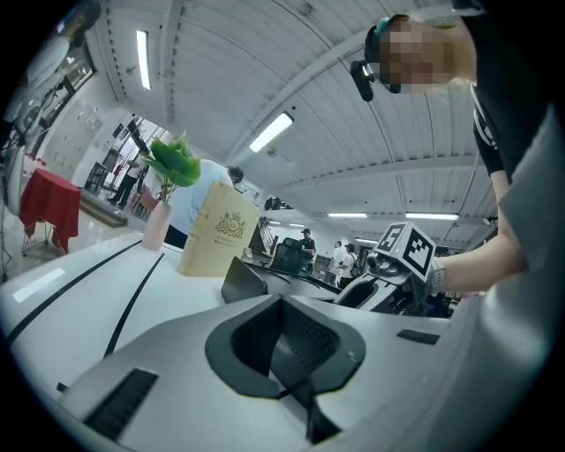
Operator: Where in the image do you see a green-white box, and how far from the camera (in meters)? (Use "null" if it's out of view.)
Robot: null
Operator: From the camera, how far is the point at (398,298)? In meters, please. Number only.
Robot: 0.14
Operator: Compute the depth of the point at (340,131) in camera coordinates. In meters, please. Number only.
Robot: 1.81
Operator: Where in the image can you see any box? (Use "null" if it's out of view.)
Robot: (242,282)
